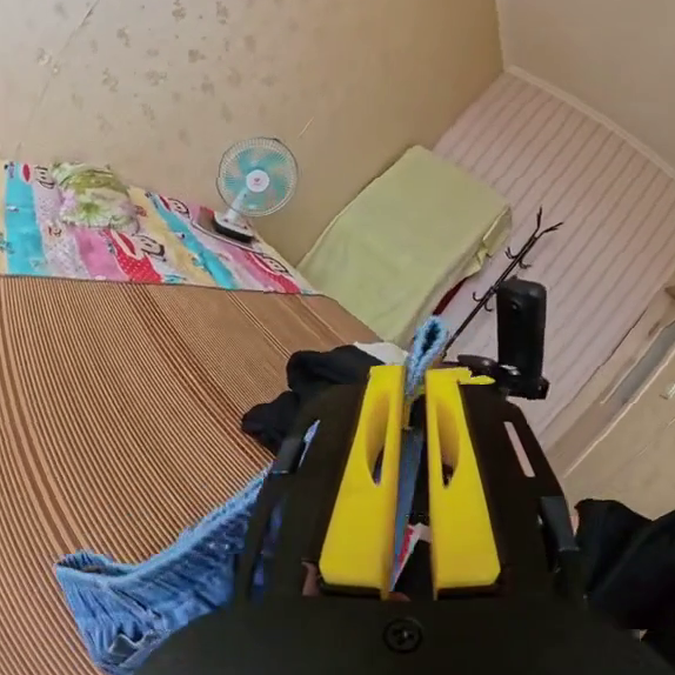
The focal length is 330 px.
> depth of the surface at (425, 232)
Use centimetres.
209.1 cm
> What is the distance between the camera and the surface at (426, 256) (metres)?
2.077 m
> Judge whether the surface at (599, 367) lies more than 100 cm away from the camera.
Yes
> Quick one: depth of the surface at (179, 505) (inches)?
14.4 in
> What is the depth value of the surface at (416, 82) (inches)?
72.0 in
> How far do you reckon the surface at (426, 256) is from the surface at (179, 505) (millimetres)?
2010 mm
